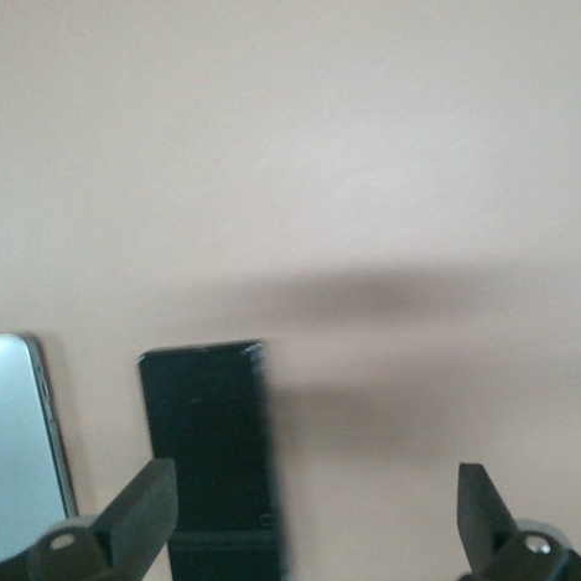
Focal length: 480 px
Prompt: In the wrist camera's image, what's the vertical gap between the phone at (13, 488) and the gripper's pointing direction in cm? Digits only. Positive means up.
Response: -6.8

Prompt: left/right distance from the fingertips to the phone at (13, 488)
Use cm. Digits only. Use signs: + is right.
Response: -19.4

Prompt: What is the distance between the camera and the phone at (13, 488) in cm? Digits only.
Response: 28.6

